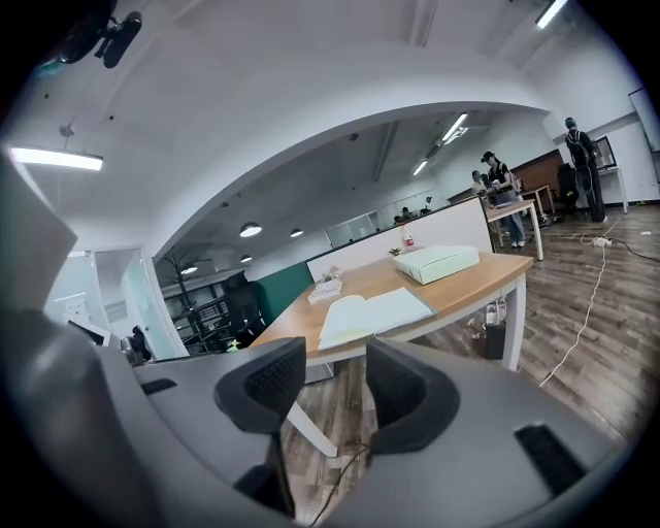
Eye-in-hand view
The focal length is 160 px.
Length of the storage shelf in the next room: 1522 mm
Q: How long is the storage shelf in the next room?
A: 1522 mm
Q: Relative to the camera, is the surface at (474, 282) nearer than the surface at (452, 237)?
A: Yes.
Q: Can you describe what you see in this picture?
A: A wide fisheye view past a dark gripper shows an office with a desk holding papers and a pale box, a low partition behind it, and several people standing in the background.
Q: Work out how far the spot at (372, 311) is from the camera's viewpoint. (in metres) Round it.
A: 0.4 m.
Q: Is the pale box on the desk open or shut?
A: The pale box is shut.
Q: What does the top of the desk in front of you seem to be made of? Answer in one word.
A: Wood
